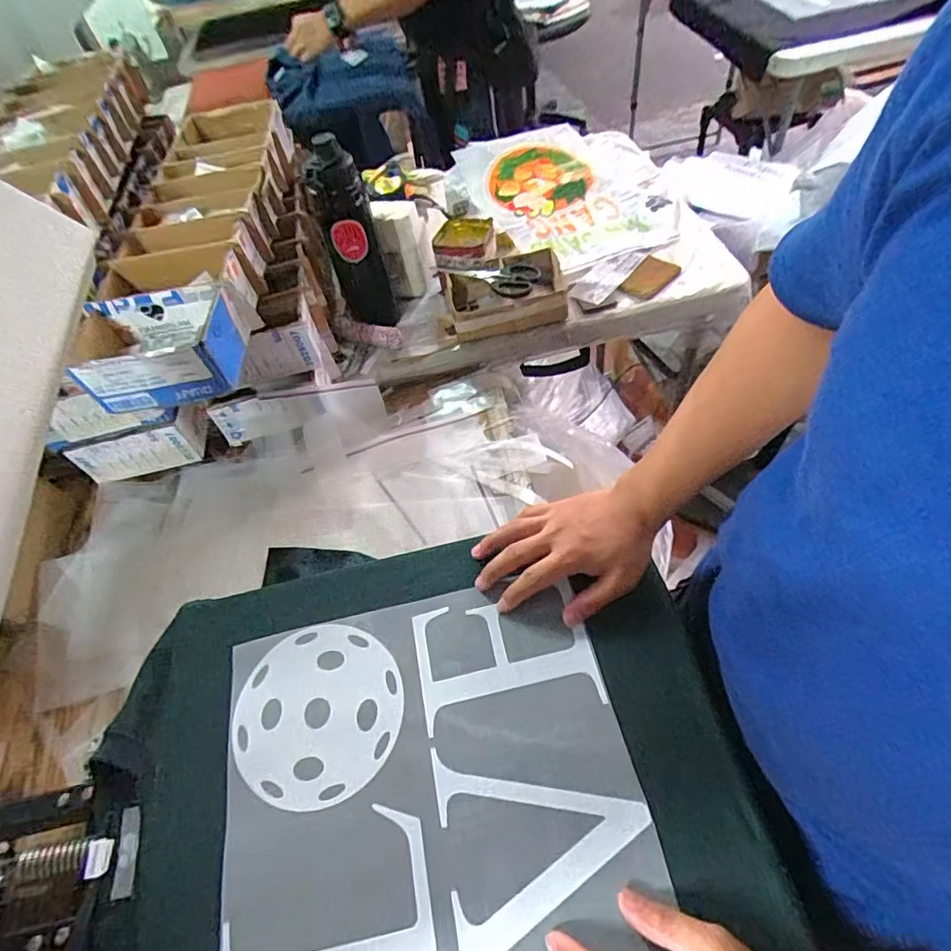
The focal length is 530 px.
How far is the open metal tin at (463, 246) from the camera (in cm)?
86.1
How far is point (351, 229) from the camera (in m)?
0.754
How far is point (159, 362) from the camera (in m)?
0.569
